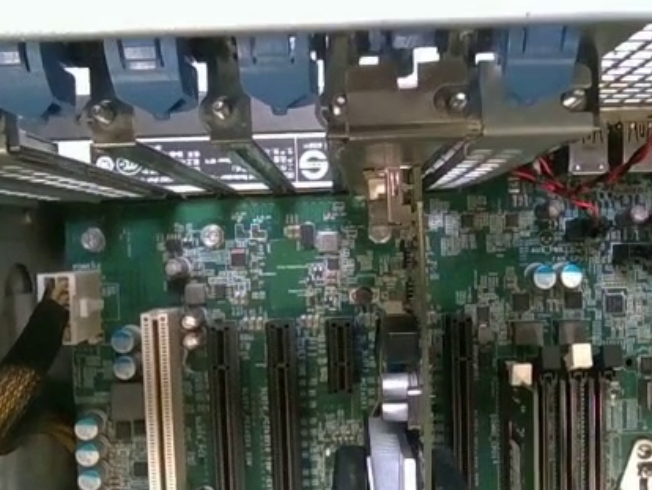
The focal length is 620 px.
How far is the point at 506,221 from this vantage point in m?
0.216

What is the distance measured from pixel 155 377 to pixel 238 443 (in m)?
0.038

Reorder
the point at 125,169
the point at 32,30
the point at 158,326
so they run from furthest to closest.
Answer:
the point at 158,326, the point at 125,169, the point at 32,30

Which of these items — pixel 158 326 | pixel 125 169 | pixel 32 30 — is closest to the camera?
pixel 32 30

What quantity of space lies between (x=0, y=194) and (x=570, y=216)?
0.179 m

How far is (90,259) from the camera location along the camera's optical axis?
220 mm

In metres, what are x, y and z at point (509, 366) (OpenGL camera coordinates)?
(0.060, -0.040, -0.199)

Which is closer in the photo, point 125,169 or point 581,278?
point 125,169

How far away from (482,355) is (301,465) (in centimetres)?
7.5

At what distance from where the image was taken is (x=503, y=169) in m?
0.155

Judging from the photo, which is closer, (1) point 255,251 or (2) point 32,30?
(2) point 32,30

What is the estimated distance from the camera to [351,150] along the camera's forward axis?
0.121m

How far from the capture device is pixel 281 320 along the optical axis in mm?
214

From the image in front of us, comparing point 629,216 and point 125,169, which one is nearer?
point 125,169

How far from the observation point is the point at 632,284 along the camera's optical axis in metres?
0.215

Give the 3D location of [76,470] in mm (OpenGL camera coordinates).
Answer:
(-92, -83, -226)

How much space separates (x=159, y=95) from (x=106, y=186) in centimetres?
8.4

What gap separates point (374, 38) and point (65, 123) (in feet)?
0.184

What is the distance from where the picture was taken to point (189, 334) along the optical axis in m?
0.209

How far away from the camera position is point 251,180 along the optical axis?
0.182 meters

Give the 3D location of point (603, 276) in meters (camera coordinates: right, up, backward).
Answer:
(0.098, -0.011, -0.215)

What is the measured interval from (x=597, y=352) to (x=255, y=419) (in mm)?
121

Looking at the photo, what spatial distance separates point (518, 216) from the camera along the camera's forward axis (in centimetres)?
21.6
